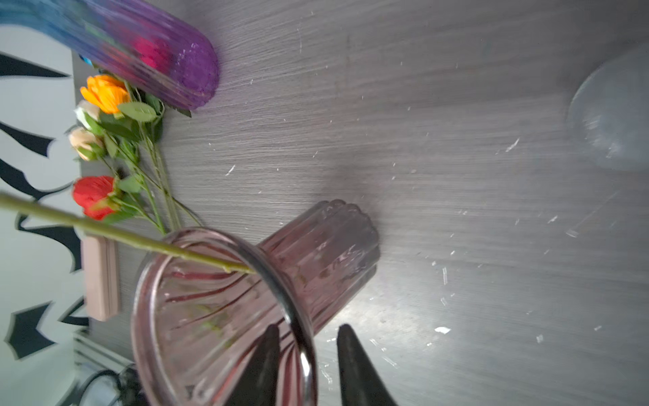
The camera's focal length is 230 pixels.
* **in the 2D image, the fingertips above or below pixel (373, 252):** below
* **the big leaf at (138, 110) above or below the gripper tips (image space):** above
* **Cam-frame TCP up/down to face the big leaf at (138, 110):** up
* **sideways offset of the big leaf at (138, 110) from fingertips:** left by 29.1 cm
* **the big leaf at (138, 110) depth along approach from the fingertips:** 33.0 cm
